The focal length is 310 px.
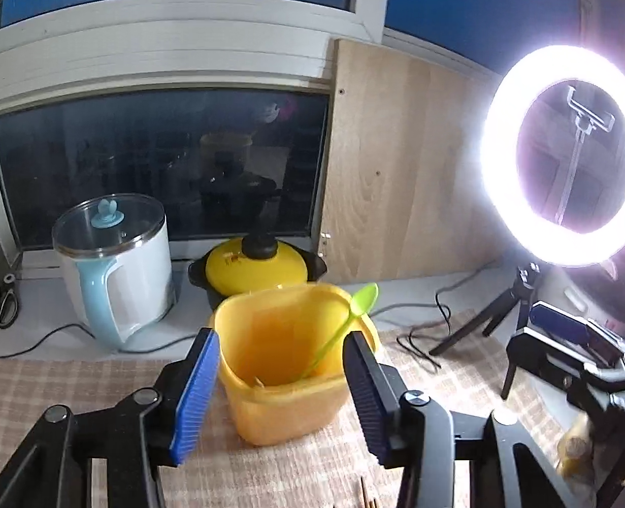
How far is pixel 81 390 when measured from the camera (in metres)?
0.285

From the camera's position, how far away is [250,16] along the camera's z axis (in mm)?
339

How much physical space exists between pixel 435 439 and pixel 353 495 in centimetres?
29.2

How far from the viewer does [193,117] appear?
0.451 meters

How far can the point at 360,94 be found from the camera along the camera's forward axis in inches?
16.76

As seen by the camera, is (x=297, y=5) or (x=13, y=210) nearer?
(x=297, y=5)

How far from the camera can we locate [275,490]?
9.94 inches

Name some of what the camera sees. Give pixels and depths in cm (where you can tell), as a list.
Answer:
- yellow holder [286, 384]
- green spoon [364, 301]: 30.8 cm
- checked cloth [75, 394]: 27.7 cm

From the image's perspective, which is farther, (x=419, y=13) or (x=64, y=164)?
(x=419, y=13)

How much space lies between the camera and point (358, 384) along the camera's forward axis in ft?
0.322

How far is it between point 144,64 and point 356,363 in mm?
443

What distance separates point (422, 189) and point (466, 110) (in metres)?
0.182

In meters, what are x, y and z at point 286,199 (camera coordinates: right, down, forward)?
(-0.050, -0.104, 0.598)

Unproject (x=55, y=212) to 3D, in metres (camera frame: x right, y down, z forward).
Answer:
(-0.480, -0.083, 0.439)

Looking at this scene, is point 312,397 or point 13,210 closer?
point 312,397

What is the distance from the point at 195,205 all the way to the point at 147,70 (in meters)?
0.268

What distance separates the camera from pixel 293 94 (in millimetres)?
480

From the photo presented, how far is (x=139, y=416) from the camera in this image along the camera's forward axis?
0.061m
